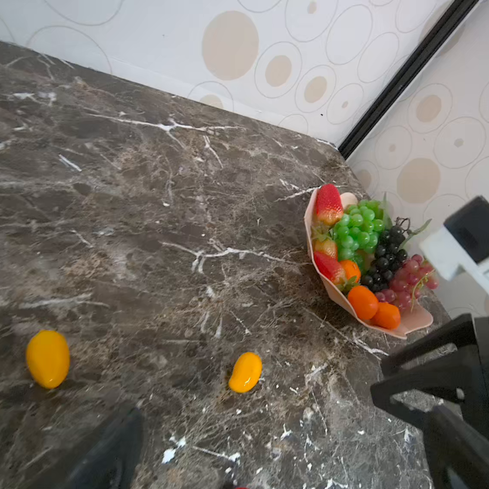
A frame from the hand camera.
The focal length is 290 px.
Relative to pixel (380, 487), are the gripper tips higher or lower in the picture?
Higher.

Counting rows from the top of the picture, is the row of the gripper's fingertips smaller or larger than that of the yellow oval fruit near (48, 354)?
Larger.

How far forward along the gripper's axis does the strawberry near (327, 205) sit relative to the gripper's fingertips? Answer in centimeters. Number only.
35.4

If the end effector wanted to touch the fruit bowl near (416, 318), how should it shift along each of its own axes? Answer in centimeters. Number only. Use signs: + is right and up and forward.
20.3, -18.1, 28.3

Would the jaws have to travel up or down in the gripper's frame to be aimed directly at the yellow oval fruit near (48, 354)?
down

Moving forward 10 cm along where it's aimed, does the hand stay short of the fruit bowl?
Yes.

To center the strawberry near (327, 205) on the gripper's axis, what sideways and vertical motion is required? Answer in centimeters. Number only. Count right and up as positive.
7.1, -4.0

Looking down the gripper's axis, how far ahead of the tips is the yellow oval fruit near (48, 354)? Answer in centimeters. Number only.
9.2

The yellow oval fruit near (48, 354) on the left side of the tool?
Yes.

